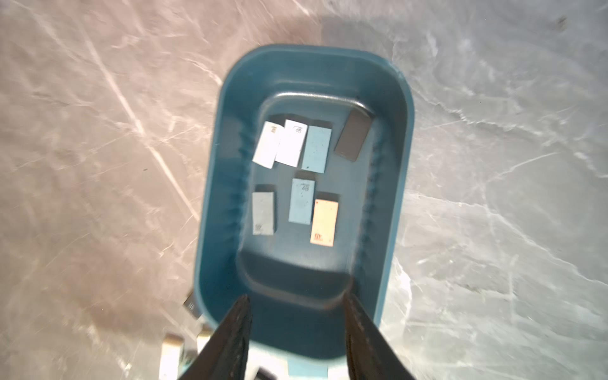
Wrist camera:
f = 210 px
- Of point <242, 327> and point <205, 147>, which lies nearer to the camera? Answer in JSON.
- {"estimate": "point <242, 327>"}
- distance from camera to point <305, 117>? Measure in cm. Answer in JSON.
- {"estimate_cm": 24}
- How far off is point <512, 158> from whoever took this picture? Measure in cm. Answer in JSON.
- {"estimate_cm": 21}
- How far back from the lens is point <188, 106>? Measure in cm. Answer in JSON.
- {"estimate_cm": 26}
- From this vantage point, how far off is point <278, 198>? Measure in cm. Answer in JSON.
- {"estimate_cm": 24}
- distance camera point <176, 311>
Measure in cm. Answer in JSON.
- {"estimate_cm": 27}
